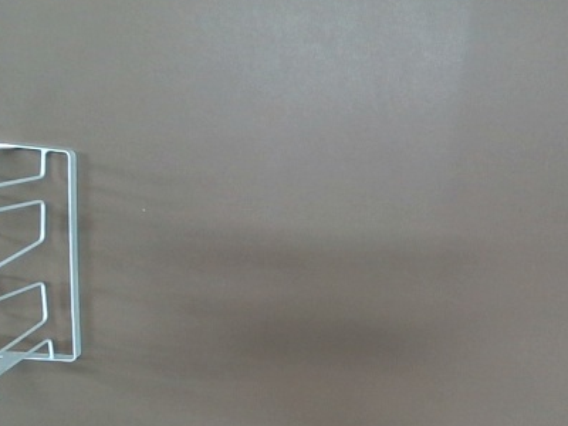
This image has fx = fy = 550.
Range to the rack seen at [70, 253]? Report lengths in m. Approximately 0.611 meters.
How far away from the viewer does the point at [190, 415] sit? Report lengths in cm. The point at [190, 415] sits about 63.2 centimeters away.
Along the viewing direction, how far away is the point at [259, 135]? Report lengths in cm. Around 57.3 centimeters.
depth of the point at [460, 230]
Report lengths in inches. Looks like 22.4 inches.
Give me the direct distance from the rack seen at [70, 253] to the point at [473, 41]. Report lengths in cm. Roughly 46.9 centimeters.
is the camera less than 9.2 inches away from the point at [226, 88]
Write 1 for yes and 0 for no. 0
